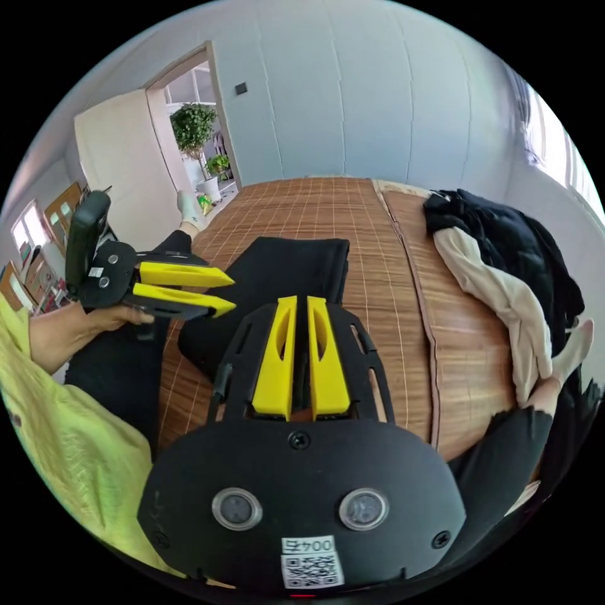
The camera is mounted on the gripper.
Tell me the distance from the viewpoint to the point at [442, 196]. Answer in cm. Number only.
65.6
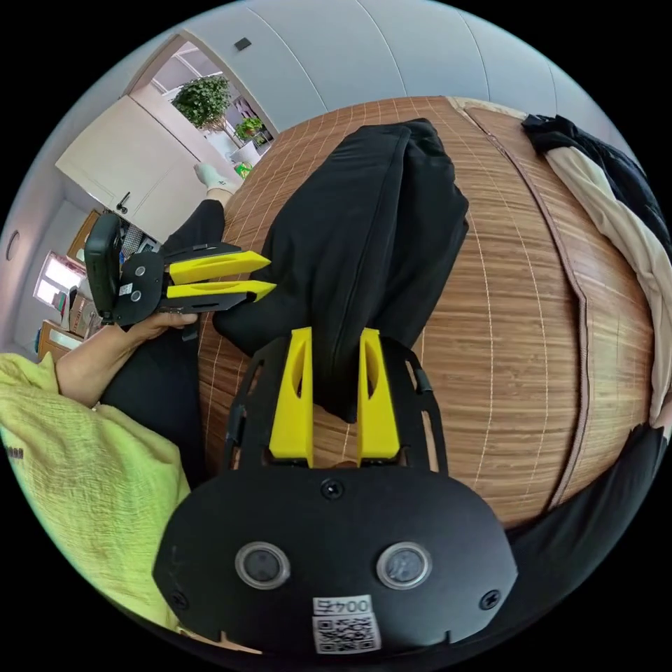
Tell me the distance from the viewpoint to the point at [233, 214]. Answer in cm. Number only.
43.7
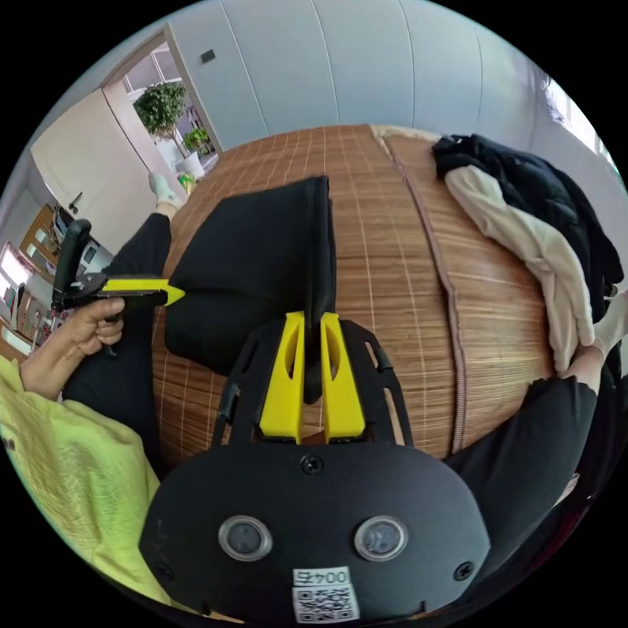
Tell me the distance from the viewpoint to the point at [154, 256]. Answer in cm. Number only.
39.8
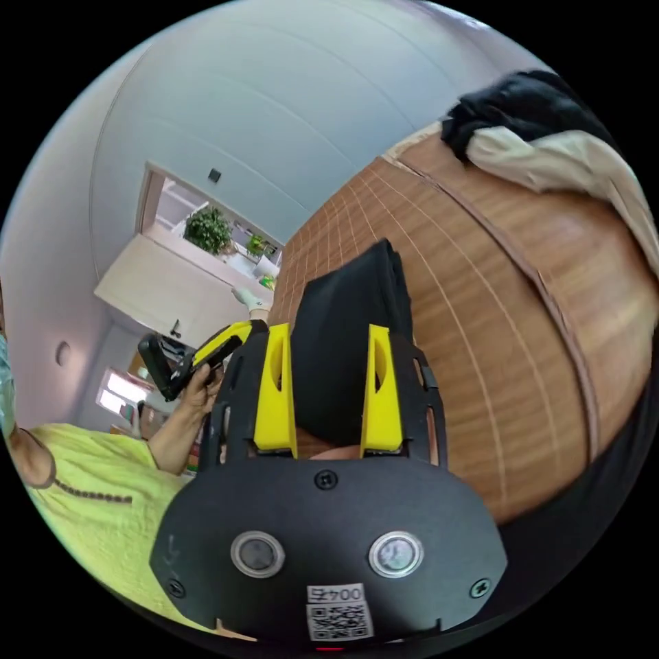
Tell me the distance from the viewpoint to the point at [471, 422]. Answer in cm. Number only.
17.1
